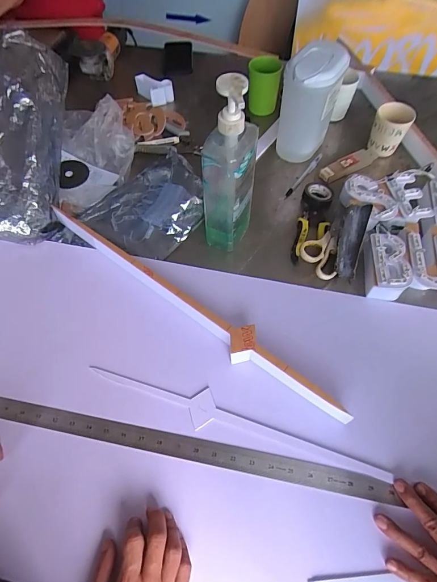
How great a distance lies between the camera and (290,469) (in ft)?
1.507

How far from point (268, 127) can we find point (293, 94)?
19.2 centimetres

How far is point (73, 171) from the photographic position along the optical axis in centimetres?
76.5

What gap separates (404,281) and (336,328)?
0.132 meters

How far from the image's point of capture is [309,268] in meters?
0.632

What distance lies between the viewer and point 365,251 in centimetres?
62.9

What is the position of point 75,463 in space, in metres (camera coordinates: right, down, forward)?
(-0.193, 0.233, 0.471)

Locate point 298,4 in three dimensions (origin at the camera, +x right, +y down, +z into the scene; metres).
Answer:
(0.338, -1.215, 1.478)

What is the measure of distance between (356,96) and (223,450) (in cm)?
86.1

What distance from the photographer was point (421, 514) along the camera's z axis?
41.9 centimetres

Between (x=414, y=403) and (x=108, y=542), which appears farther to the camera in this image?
(x=414, y=403)

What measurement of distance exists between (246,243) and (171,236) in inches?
5.57

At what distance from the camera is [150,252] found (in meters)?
0.649

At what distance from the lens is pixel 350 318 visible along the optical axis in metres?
0.596

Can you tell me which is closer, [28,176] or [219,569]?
[219,569]

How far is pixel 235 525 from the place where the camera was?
0.436 metres

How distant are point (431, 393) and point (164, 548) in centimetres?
45.6

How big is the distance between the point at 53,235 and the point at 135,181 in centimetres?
19.5

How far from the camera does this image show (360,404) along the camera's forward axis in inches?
23.05

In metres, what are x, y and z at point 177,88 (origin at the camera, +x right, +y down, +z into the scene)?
(-0.109, -0.537, 0.922)

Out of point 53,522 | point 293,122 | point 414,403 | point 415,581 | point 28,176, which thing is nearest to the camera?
point 415,581

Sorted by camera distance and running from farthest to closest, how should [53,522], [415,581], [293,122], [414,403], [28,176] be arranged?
[293,122] > [28,176] > [414,403] > [53,522] > [415,581]
